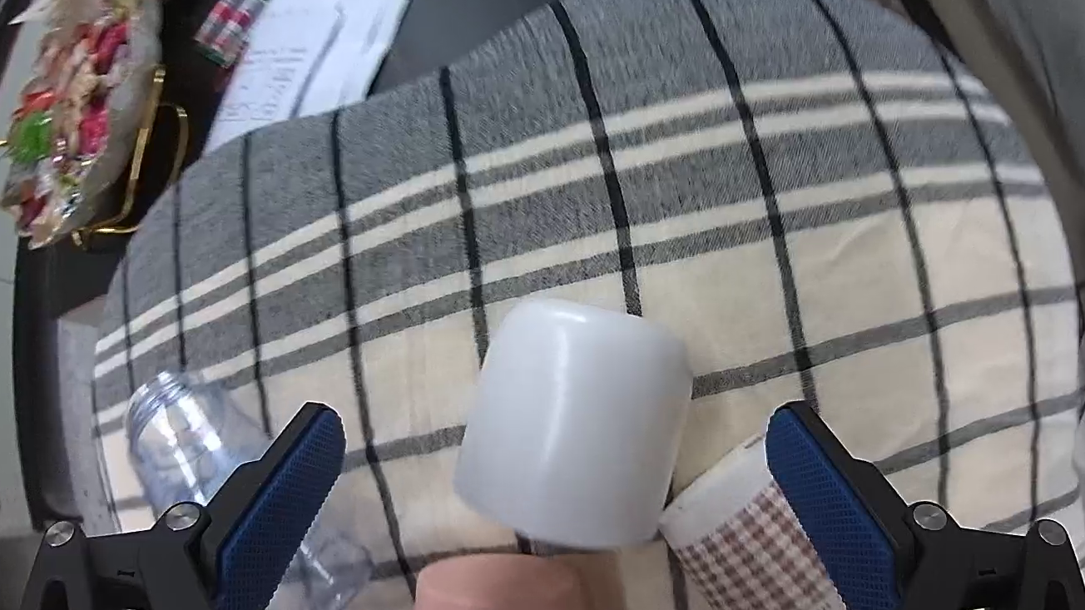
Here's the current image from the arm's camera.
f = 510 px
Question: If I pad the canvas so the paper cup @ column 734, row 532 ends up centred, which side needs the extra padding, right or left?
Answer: right

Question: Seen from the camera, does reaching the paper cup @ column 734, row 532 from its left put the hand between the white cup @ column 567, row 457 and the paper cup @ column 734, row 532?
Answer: yes

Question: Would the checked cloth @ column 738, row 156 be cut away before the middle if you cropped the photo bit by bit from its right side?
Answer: yes

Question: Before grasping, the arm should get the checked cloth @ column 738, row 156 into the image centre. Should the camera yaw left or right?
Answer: right

